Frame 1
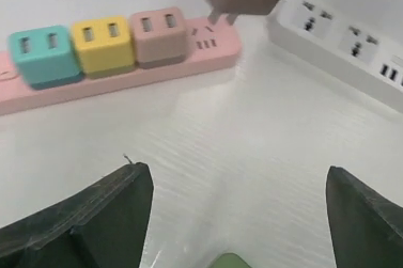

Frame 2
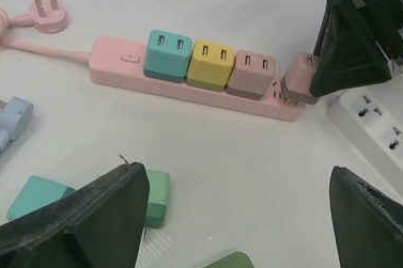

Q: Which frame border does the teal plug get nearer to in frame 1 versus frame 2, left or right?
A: left
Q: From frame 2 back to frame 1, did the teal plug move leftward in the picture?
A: yes
